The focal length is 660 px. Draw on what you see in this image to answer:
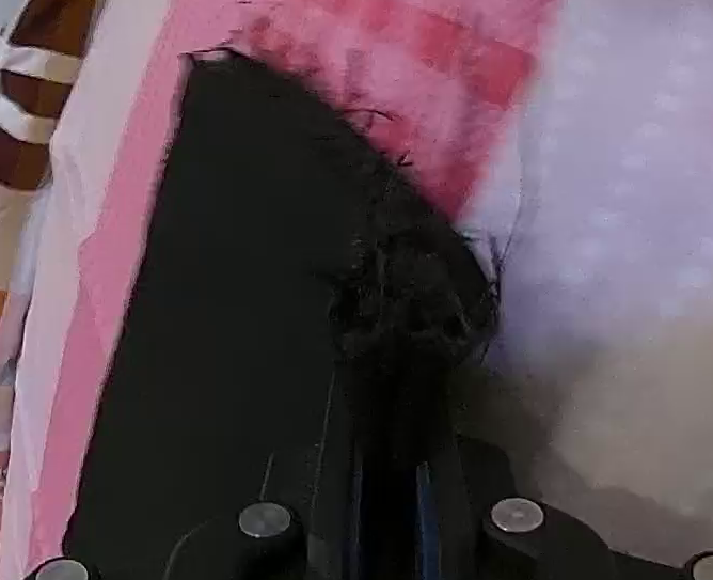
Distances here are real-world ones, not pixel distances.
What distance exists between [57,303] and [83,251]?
87mm

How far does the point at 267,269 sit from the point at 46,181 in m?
0.46

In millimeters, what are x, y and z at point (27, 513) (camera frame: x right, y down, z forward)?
(-290, 204, 506)

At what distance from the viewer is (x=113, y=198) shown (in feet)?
1.10

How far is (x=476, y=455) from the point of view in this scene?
91 mm

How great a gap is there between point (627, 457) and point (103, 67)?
1.522 ft

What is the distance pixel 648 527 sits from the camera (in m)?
0.09

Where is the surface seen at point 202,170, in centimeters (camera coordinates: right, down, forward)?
(-5.2, -3.9, 21.3)

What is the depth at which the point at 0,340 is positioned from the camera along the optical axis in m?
0.57

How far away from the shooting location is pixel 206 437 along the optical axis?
183 mm

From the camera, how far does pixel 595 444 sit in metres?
0.10

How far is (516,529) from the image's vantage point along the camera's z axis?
7.4 cm

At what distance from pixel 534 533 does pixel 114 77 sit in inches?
16.18

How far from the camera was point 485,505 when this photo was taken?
80 millimetres

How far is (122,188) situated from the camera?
0.32 m

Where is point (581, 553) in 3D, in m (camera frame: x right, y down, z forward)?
(0.025, 0.031, 0.068)

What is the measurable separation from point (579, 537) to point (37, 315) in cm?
53.7
